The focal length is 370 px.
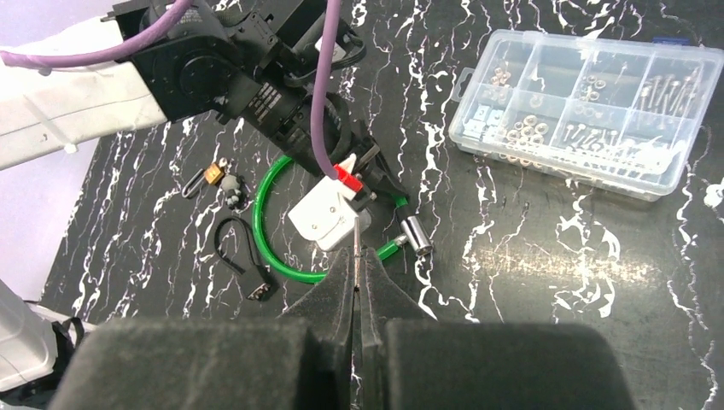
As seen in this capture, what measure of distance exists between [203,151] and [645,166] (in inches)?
23.09

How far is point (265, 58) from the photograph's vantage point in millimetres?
271

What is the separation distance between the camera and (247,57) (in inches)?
10.66

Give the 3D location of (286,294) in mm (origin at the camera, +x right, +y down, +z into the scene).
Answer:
(-95, 106, 462)

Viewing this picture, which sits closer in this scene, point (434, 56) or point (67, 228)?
point (434, 56)

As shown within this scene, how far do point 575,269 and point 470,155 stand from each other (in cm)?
15.9

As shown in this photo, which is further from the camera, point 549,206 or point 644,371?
point 549,206

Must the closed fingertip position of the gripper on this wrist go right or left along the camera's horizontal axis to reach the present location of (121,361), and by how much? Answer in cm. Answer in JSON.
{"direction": "left", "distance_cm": 1.9}

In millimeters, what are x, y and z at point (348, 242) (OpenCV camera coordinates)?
(-10, 25, 281)

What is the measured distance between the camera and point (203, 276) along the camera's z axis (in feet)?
1.730

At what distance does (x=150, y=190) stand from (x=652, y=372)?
0.709m

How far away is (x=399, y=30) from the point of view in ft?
1.689

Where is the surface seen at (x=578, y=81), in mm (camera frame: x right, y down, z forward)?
(210, -124, 357)

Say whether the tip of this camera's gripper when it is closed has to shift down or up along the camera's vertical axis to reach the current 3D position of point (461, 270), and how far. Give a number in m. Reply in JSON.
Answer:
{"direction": "down", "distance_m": 0.045}

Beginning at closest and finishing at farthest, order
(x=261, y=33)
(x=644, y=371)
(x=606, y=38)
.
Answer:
(x=261, y=33) < (x=644, y=371) < (x=606, y=38)

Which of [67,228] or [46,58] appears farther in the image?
[67,228]

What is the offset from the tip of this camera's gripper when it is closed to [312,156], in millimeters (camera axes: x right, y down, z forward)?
(-42, -65, 178)

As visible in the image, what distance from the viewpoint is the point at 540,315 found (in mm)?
342

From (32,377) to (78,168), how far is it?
1.571 ft

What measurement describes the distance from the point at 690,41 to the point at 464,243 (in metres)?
0.296

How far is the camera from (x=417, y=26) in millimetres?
504

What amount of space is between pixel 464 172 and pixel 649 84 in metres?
0.181

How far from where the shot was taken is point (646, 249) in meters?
0.324

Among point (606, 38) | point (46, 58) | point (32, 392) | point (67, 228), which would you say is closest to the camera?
point (46, 58)

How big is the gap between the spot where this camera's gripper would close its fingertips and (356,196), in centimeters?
11.8

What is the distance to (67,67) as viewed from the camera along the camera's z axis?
8.67 inches

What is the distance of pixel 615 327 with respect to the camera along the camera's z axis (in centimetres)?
31.7
